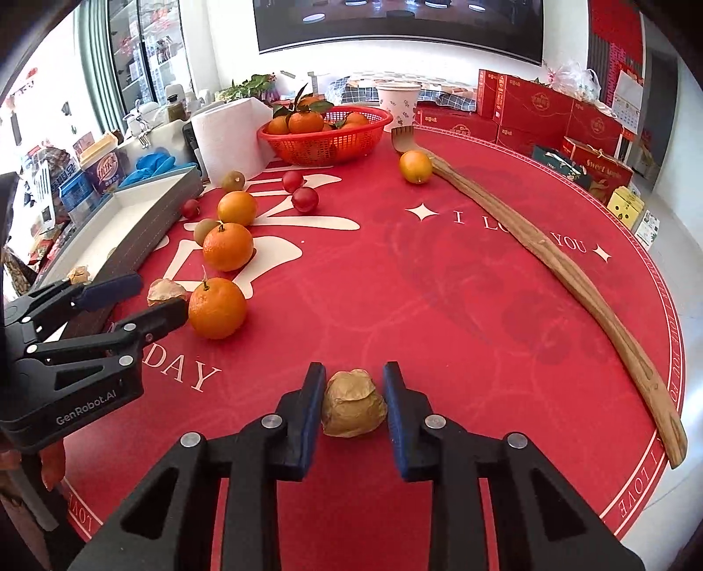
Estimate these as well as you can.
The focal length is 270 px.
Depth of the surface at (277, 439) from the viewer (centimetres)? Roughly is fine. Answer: roughly 7 centimetres
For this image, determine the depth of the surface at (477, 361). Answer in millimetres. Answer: roughly 131 millimetres
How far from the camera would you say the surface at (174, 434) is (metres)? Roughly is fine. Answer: roughly 0.11 metres
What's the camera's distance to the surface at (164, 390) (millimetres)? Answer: roughly 127 millimetres
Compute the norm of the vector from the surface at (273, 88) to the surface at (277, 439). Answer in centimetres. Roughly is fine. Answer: roughly 211 centimetres
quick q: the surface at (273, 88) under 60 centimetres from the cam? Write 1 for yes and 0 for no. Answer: 0
